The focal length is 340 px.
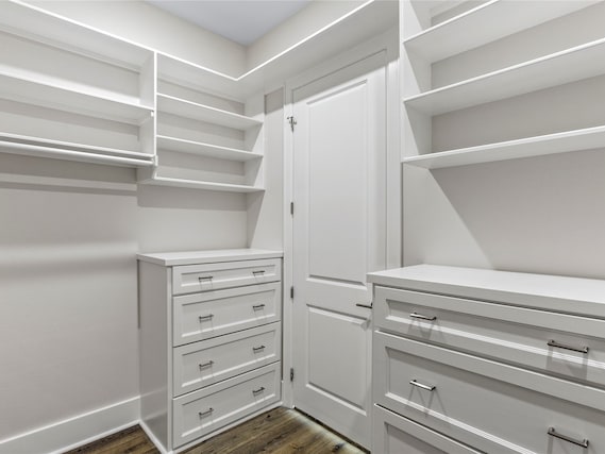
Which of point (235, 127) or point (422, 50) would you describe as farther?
point (235, 127)

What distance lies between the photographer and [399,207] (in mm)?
1773

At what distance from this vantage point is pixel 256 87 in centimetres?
254

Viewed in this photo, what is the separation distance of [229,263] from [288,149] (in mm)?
893

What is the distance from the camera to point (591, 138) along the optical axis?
110cm

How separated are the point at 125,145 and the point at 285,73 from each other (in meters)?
1.16

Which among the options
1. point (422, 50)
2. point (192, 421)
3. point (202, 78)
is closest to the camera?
point (422, 50)

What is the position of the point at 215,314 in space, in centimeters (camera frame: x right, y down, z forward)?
(-53, 53, 202)

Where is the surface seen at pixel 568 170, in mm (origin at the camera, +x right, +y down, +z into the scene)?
(1029, -218, 1317)

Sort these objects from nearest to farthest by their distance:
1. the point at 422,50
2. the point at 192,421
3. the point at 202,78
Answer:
the point at 422,50 → the point at 192,421 → the point at 202,78

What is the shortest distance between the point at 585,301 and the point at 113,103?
2253 mm

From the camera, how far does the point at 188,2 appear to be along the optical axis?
7.40ft

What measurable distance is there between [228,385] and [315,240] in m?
1.05

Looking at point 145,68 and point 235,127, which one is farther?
point 235,127

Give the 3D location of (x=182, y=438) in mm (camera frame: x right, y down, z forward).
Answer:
(-675, 1187, 1874)

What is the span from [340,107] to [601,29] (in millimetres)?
1167

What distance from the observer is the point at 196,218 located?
2463 mm

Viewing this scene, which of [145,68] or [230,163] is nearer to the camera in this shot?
[145,68]

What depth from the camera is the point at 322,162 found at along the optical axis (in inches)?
83.7

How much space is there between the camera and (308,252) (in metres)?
2.23

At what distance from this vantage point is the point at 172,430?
185 centimetres

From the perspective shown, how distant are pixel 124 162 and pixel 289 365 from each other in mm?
1674

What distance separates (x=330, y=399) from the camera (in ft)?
6.83
